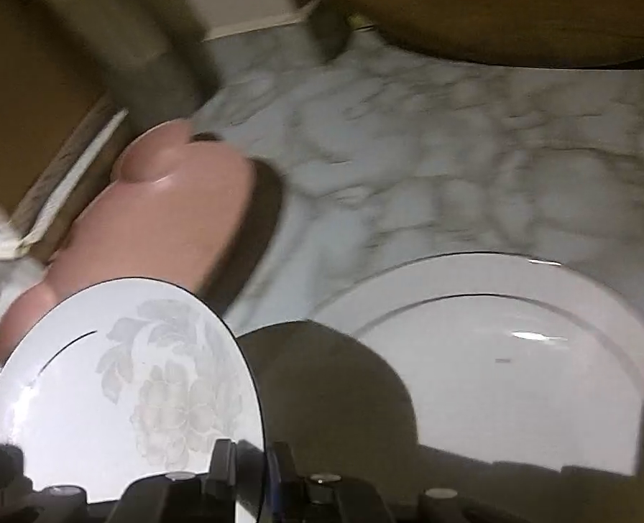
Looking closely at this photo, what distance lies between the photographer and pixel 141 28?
1.396 ft

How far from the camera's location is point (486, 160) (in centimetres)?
32.2

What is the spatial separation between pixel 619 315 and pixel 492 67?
245mm

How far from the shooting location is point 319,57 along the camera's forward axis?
437mm

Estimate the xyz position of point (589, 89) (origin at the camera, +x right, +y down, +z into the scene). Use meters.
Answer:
(0.190, -0.124, 0.330)

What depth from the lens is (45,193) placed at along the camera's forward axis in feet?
1.23

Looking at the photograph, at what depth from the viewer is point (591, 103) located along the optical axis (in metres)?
0.32

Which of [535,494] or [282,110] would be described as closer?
[535,494]

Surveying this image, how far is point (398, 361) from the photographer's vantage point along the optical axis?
0.779ft

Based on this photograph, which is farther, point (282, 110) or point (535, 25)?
point (282, 110)

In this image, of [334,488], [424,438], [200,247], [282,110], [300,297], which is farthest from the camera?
[282,110]

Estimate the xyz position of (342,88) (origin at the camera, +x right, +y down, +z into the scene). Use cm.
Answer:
(1.9, -14.1, 42.0)

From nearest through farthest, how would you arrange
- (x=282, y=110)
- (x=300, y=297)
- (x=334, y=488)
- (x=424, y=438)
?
(x=334, y=488) → (x=424, y=438) → (x=300, y=297) → (x=282, y=110)

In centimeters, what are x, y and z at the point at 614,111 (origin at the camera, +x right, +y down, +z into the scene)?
(19.8, -10.4, 31.1)

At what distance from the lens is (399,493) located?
20.8 centimetres

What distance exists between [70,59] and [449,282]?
342 millimetres

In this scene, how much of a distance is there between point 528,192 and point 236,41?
11.38 inches

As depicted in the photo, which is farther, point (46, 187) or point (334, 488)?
point (46, 187)

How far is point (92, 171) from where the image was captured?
39.7 cm

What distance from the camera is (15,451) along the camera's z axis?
0.18 m

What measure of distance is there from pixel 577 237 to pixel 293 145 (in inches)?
8.57

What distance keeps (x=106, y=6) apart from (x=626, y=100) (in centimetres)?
40.5

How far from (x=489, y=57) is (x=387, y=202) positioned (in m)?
0.15
